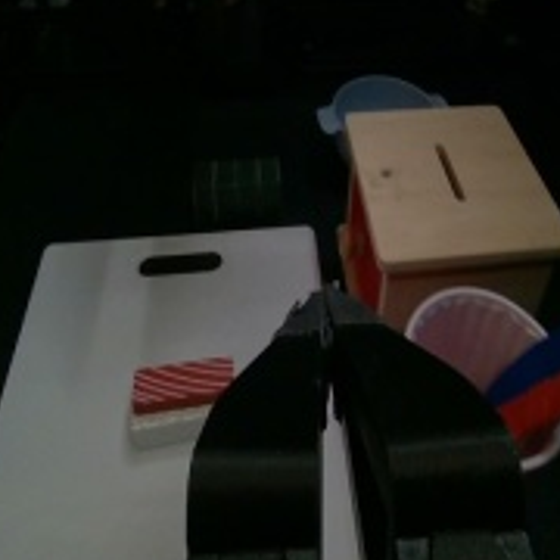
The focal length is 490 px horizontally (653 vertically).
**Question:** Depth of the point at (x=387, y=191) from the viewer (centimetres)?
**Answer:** 37.6

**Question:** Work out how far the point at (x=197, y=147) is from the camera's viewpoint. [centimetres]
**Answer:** 61.1

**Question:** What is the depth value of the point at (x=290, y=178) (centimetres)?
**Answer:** 57.0

